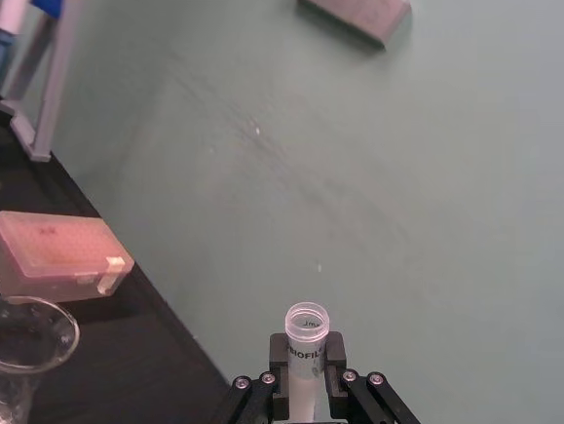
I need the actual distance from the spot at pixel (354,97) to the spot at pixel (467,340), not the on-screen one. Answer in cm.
Somewhere around 49.9 centimetres.
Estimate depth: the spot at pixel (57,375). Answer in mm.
The spot at pixel (57,375) sits about 339 millimetres away.
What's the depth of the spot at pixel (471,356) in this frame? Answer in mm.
Estimated at 649 millimetres.
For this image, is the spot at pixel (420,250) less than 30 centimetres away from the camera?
no
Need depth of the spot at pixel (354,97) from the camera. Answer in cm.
I'd say 77.1 centimetres.
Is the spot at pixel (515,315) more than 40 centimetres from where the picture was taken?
yes
